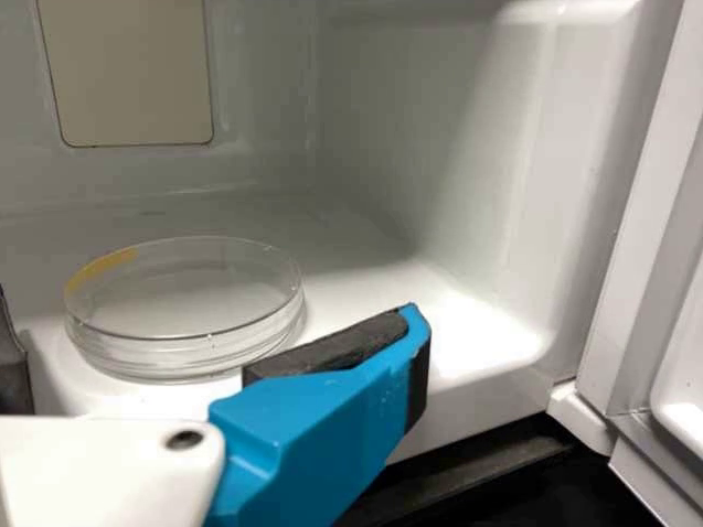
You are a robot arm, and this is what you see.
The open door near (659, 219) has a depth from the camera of 16.0 cm.
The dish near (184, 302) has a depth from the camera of 23.3 cm.
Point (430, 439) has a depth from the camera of 20.0 cm.
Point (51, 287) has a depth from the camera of 24.9 cm.
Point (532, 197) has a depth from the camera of 20.2 cm.
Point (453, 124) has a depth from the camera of 24.7 cm.
